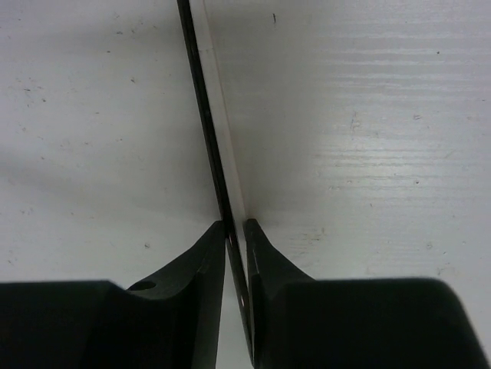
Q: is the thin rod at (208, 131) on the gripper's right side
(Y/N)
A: N
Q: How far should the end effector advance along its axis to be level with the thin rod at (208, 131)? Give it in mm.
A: 18 mm
